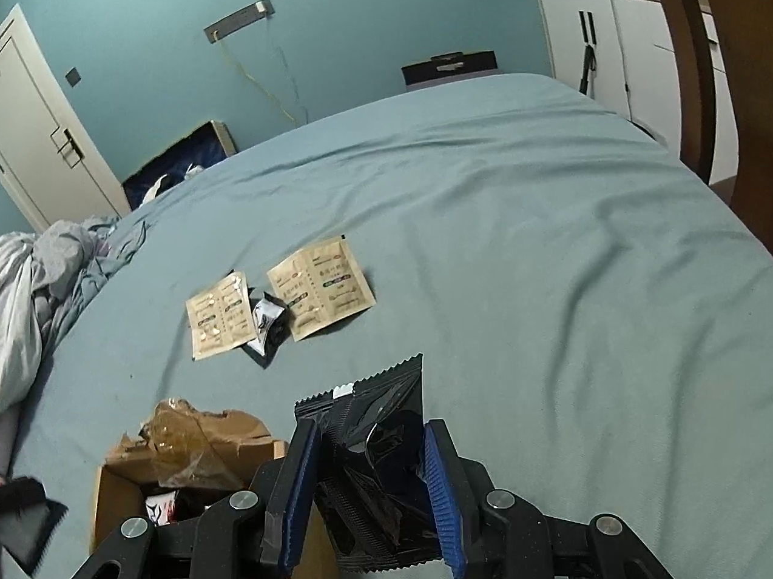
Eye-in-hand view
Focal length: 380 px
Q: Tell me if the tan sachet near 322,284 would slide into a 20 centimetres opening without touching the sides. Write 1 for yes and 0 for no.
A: 1
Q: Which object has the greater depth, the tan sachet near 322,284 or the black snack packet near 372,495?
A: tan sachet
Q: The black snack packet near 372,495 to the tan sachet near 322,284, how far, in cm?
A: 26.0
